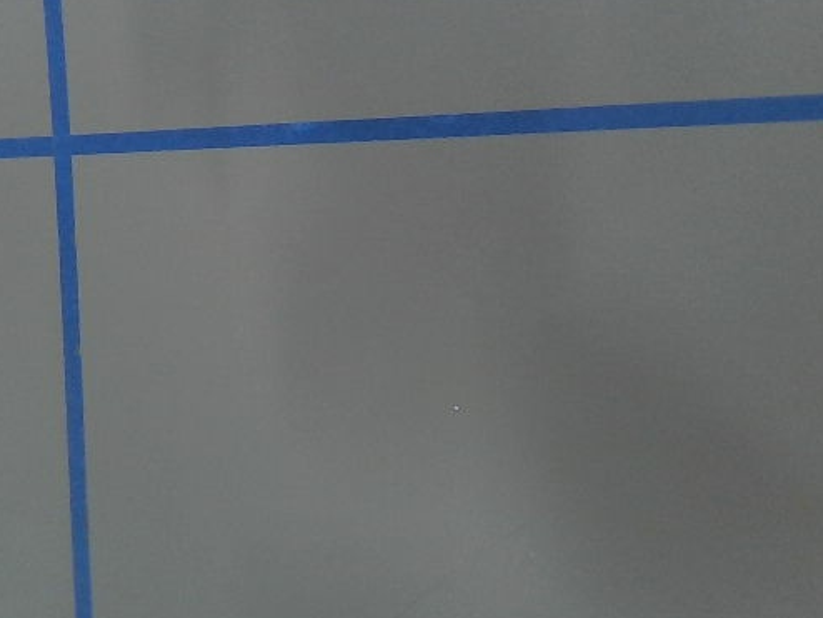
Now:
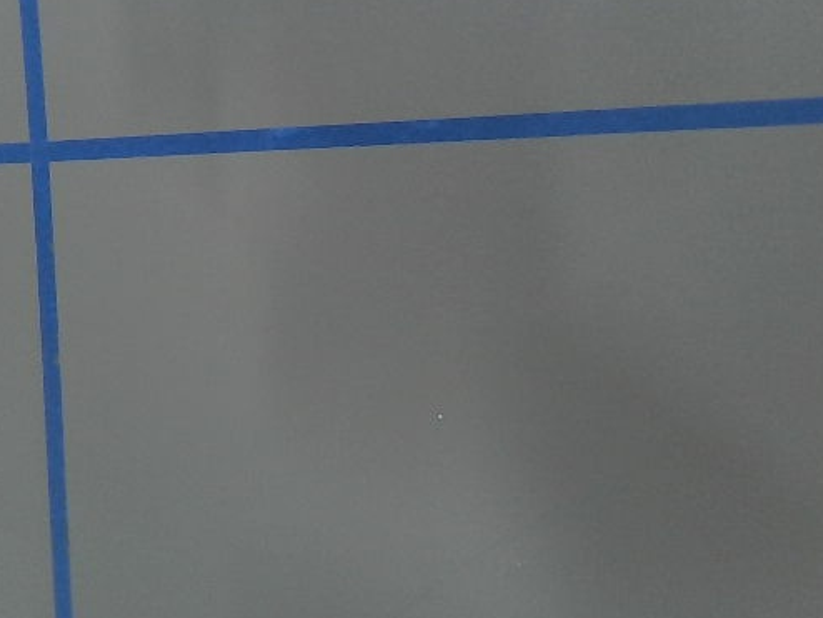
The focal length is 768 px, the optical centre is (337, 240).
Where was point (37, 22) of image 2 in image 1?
[60, 18]
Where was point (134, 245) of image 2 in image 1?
[154, 238]
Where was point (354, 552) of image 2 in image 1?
[369, 540]
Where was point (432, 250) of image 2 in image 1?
[448, 244]
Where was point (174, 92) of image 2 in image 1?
[194, 87]
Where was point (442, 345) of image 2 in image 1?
[457, 337]
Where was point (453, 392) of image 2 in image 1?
[469, 383]
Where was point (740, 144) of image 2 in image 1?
[755, 139]
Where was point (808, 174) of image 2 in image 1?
out of view
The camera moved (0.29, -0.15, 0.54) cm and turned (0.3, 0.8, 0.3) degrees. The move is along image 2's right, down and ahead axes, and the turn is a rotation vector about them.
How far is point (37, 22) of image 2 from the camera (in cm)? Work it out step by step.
Same point in image 1: (60, 18)
Lens distortion: small
Corrected for the turn = (60, 18) rotated by (-0.3, -0.8, -0.3) degrees = (47, 23)
Parallax in x = 47 - 37 = 10 px
Pixels from centre = 47 - 337 = -290 px
Depth = (focal length × move right - pixels from centre × move ahead) / parallax = (768 × 0.29 - (-290) × 0.54) / 10 = (222.72 - (-156.6)) / 10 = 379.32 / 10 = 37.9 cm
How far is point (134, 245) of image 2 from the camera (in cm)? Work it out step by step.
Same point in image 1: (154, 238)
Lens distortion: small
Corrected for the turn = (154, 238) rotated by (-0.3, -0.8, -0.3) degrees = (143, 243)
Parallax in x = 143 - 134 = 9 px, too small to triangulate
Depth by eye ≈ 36.8 cm
